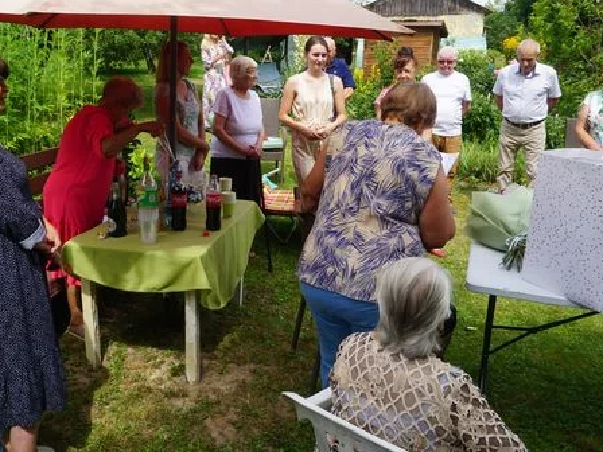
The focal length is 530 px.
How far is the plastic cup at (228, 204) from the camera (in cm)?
338.1
